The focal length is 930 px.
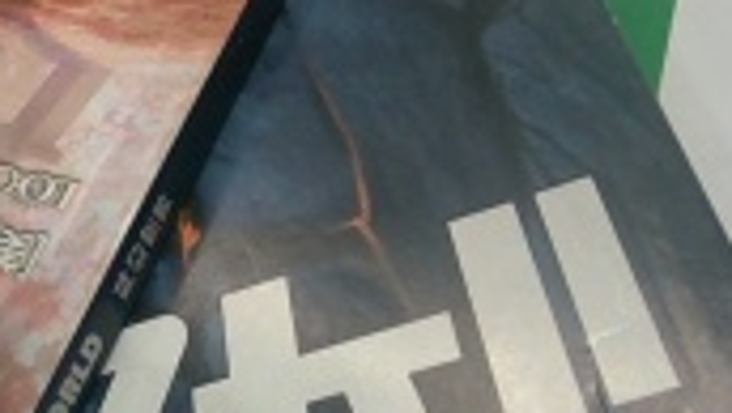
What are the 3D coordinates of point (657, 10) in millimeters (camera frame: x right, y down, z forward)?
(33, -22, 108)

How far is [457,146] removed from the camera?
0.318ft

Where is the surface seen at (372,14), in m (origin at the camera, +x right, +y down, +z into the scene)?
(0.001, -0.023, 0.110)

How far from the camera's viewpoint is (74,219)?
99 millimetres

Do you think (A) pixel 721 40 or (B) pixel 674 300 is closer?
(B) pixel 674 300

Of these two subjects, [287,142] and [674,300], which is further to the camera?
[287,142]

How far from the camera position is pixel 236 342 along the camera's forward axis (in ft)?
0.304

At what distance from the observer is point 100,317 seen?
9.4 centimetres

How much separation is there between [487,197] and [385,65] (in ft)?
0.072

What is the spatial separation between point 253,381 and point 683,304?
0.130 ft

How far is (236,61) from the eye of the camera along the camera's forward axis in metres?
0.108

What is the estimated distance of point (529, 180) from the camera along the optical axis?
9.2 centimetres

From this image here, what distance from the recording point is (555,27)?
101mm

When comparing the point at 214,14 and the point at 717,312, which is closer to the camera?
the point at 717,312

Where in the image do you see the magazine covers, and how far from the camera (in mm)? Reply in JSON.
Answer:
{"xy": [393, 359], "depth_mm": 87}

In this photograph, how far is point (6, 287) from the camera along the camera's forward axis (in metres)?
0.097

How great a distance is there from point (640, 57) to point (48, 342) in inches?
2.79

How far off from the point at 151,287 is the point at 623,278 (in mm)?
48
